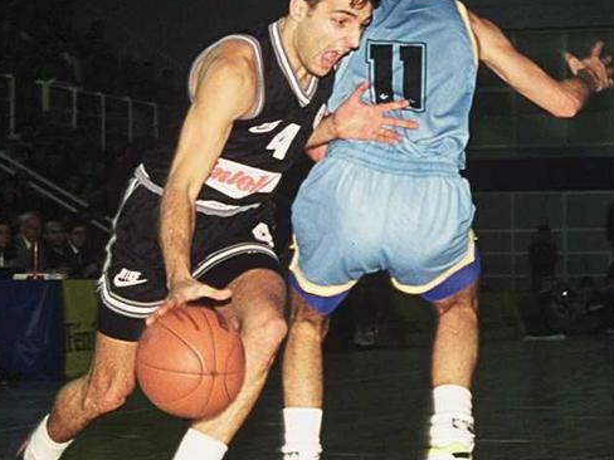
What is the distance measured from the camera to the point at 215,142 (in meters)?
4.78

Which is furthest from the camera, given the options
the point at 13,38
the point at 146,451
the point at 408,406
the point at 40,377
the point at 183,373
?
the point at 13,38

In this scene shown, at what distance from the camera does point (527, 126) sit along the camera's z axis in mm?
32245

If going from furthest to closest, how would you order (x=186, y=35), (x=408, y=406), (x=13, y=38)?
(x=186, y=35)
(x=13, y=38)
(x=408, y=406)

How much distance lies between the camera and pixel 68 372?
50.3 feet

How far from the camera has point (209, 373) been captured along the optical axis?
4741mm

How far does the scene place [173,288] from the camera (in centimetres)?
457

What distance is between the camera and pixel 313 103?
16.8 ft

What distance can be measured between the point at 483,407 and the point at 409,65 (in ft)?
19.2

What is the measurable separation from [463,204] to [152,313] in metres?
1.03

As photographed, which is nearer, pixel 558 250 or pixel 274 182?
pixel 274 182

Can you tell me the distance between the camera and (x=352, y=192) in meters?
5.33

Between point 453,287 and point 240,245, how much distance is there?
727mm

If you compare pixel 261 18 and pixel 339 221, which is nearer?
pixel 339 221

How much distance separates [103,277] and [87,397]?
0.36m

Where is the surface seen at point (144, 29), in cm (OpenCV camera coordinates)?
(-319, -394, 3458)

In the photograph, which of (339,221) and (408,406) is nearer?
(339,221)

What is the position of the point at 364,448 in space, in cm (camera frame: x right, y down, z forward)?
(28, 106, 853)

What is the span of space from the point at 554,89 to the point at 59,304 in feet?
32.9

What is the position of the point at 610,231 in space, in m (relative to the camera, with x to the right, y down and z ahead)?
(4.41, 0.03, 25.24)

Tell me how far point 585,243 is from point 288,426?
87.6 ft

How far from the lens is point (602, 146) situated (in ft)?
103

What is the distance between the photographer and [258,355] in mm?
5028
